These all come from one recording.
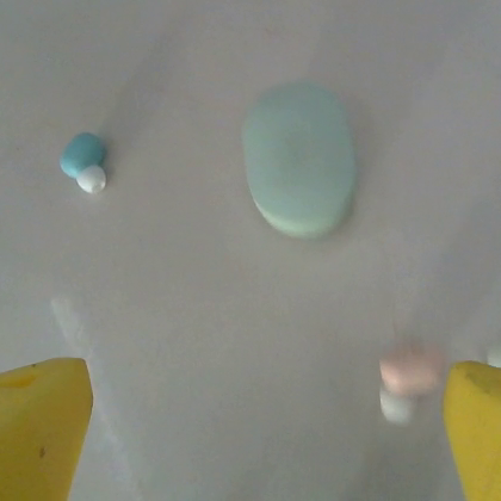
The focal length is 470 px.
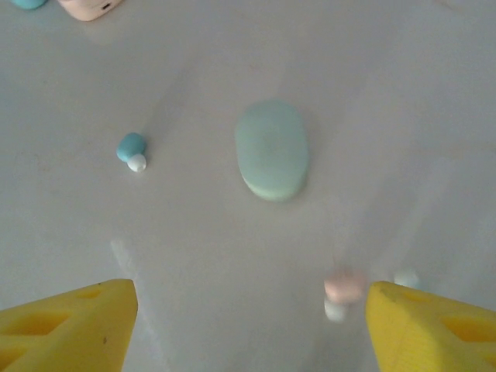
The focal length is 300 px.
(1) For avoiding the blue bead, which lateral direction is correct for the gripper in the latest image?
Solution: right
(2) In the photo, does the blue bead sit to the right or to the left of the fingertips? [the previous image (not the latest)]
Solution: left
